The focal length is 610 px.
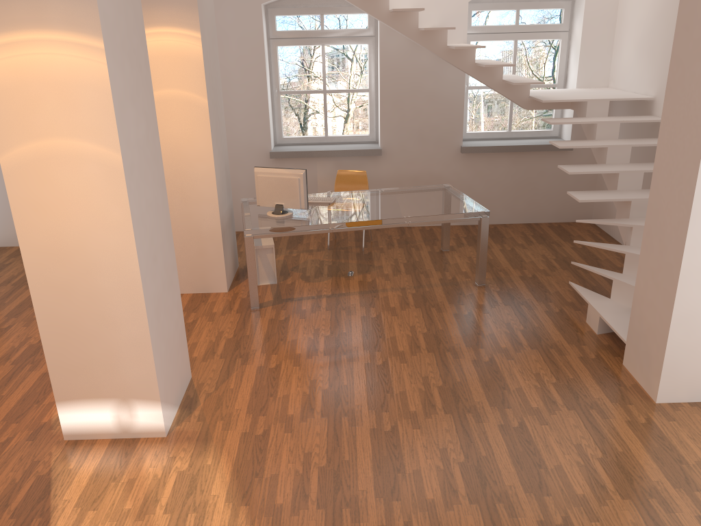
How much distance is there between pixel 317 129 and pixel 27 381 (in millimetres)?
5955

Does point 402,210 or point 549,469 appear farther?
point 402,210

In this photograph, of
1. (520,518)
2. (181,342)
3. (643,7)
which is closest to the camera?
(520,518)

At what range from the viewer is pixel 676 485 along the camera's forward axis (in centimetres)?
326

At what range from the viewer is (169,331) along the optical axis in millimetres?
3896

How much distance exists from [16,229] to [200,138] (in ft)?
7.52

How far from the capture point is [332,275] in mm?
6184

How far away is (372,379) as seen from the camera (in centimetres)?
433

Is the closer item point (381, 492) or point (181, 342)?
point (381, 492)

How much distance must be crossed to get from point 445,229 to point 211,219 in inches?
101

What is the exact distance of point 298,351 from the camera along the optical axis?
474cm

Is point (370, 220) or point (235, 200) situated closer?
point (370, 220)

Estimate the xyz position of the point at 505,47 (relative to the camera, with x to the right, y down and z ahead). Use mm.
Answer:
(2275, -3158, 8906)

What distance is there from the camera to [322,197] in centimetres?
607

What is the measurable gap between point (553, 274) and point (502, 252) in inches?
29.8

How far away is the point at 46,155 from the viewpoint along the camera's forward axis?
313 cm

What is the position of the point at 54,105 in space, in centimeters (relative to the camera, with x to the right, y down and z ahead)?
(-148, -79, 304)

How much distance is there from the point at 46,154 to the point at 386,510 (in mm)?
2542

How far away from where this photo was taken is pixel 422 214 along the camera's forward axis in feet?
18.2

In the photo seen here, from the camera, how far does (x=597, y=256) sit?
6517 millimetres

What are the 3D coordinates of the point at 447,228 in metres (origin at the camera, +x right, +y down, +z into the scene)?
(1.07, -0.38, 6.68)

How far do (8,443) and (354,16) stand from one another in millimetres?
7144

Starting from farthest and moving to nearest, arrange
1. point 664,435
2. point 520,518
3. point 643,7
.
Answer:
point 643,7
point 664,435
point 520,518
